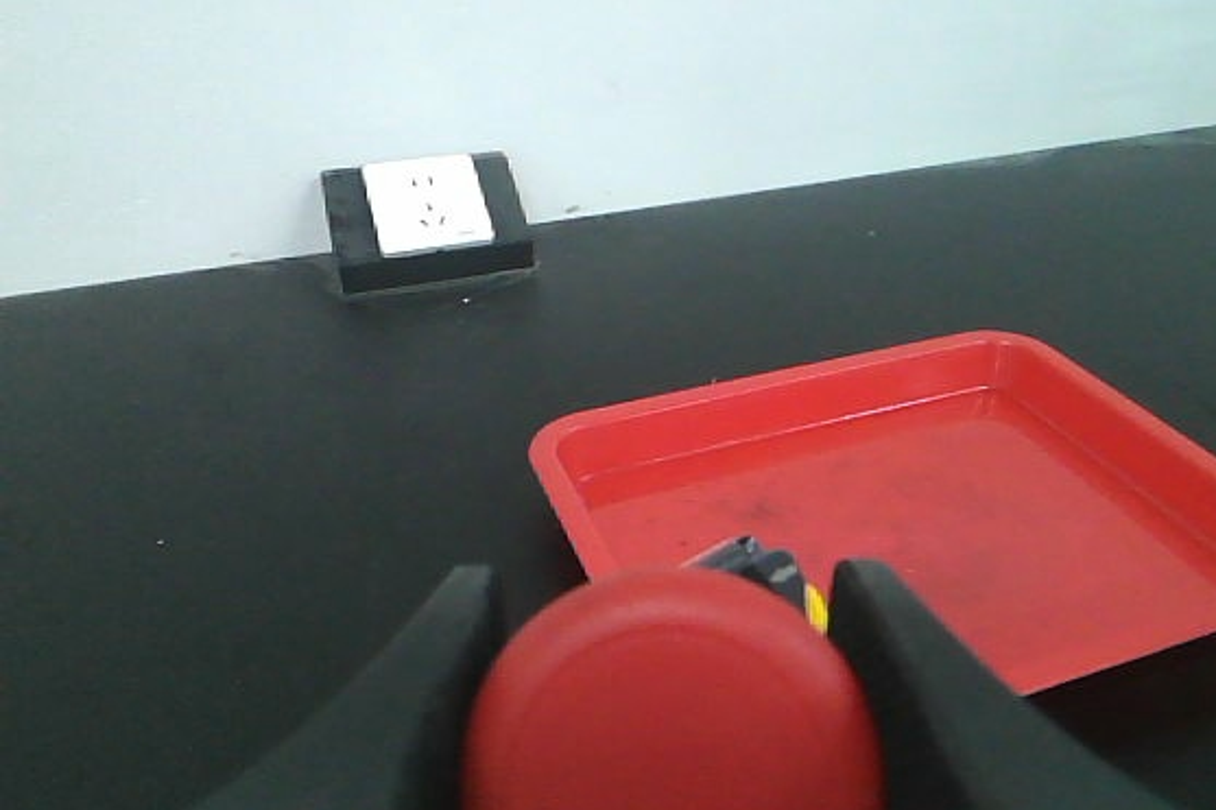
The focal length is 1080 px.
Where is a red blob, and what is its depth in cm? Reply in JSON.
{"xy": [671, 769], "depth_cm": 8.2}
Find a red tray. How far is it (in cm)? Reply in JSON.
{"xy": [1070, 533], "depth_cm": 55.6}
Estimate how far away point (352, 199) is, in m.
0.831
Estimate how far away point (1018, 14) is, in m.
1.017
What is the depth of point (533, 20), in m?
0.859
